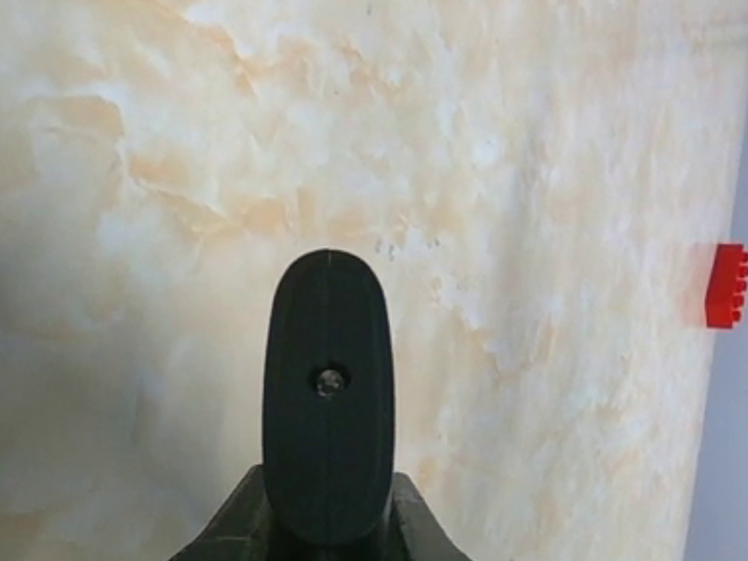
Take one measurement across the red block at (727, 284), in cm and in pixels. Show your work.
Actual span: about 7.0 cm
Opposite edges: (719, 327), (736, 244)
Span in pixels = sqrt((736 - 719)^2 + (327 - 244)^2) = 85 px
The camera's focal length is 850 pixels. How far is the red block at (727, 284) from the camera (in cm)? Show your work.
Distance from the camera = focal length * actual span / span in pixels = 850 * 7.0 / 85 = 70.0 cm
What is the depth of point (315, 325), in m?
0.099
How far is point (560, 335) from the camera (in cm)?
36.6
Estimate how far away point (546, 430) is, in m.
0.362
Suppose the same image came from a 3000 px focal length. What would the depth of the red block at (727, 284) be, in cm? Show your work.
Distance from the camera = focal length * actual span / span in pixels = 3000 * 7.0 / 85 = 247.1 cm
